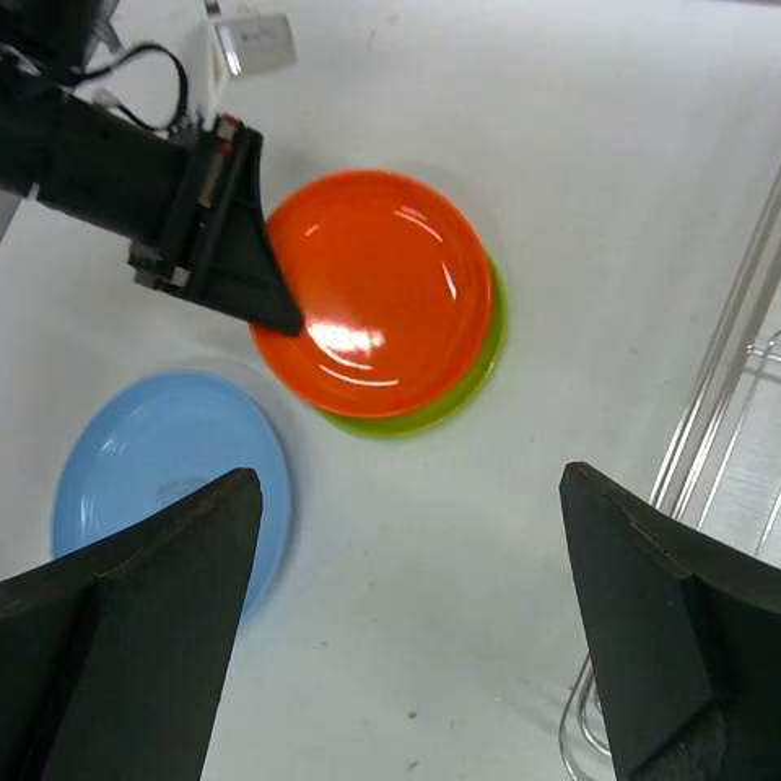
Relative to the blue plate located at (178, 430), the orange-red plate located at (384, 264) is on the right in the image.
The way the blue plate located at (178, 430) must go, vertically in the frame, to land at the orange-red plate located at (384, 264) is up.
